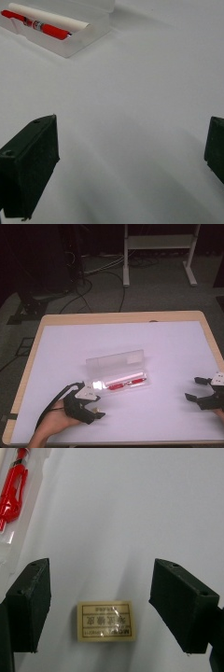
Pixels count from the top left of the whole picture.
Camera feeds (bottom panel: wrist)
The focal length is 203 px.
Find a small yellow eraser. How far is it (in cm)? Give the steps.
Location: (106, 621)
Endpoints: (78, 622), (131, 620)
Span in pixels = √((131 - 78)² + (622 - 620)²) = 53 px
True span ≈ 3.0 cm
Distance = focal length · true span / span in pixels = 203 · 3.0 / 53 = 11.5 cm
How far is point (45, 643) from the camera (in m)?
0.12
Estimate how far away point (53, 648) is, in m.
0.12
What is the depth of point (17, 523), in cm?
15.3
